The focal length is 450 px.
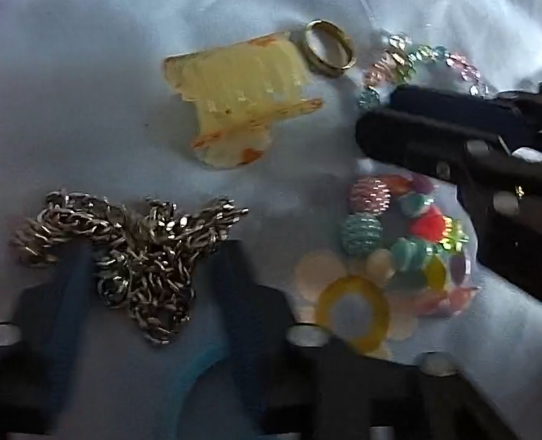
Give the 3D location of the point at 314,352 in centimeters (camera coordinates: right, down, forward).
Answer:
(0.9, 2.5, 8.2)

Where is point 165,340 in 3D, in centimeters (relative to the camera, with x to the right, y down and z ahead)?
(-2.7, 3.3, 11.4)

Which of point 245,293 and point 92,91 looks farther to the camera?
point 92,91

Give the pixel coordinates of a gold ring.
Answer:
(329, 45)

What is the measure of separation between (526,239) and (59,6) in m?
0.158

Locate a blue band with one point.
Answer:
(217, 430)

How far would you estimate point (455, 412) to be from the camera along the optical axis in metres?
0.070

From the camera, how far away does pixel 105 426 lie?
101 millimetres

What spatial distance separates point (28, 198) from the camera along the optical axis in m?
0.113

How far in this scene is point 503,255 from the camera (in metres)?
0.091

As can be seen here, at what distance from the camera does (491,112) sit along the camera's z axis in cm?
14.6

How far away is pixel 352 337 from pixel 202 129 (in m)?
0.076

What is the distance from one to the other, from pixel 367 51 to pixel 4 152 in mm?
139

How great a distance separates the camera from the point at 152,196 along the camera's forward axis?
12.5cm

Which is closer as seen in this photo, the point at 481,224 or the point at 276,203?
the point at 481,224

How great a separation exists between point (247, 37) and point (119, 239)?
0.085 meters

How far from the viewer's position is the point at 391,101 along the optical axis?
0.164 metres

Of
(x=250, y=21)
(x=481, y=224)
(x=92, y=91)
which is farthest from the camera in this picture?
(x=250, y=21)

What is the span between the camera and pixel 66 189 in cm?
11.7
